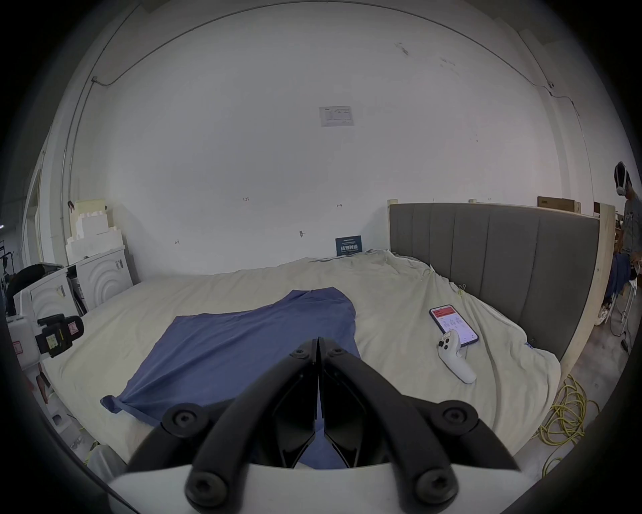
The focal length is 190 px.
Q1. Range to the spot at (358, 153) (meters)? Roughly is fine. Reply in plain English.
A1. The depth of the spot at (358, 153) is 1.14 m.

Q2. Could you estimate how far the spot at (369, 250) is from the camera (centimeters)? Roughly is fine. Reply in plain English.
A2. The distance from the camera to the spot at (369, 250) is 128 cm.

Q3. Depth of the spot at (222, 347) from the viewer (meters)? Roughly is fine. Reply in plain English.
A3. The spot at (222, 347) has a depth from the camera of 0.43 m.

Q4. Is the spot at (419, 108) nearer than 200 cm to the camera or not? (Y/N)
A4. Y

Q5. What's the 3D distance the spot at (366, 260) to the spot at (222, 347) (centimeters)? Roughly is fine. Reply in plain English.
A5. Measured point to point, the spot at (366, 260) and the spot at (222, 347) are 82 cm apart.

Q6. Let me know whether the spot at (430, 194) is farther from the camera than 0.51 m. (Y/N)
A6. Y

